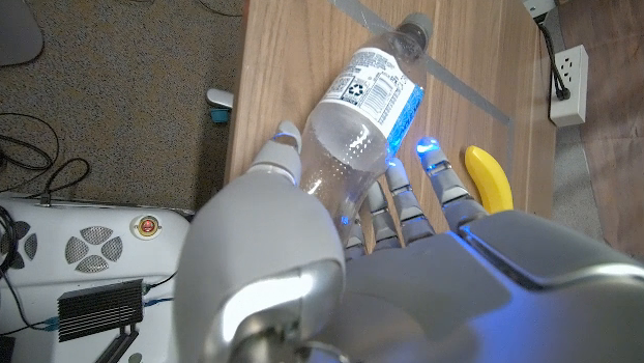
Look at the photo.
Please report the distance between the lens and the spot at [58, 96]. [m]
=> About 0.707 meters
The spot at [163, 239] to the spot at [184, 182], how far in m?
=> About 0.348 meters
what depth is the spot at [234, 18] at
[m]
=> About 0.992 meters
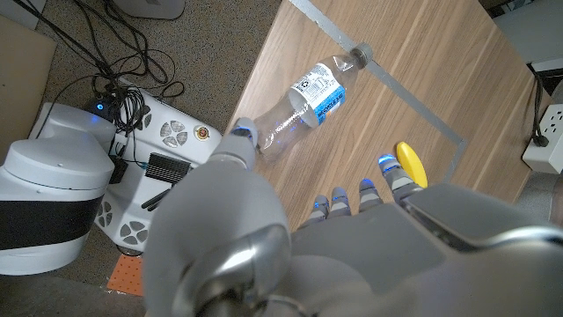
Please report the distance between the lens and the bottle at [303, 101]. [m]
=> About 0.263 meters
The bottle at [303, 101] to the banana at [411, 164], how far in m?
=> About 0.248 meters
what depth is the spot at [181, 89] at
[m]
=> About 1.021 meters
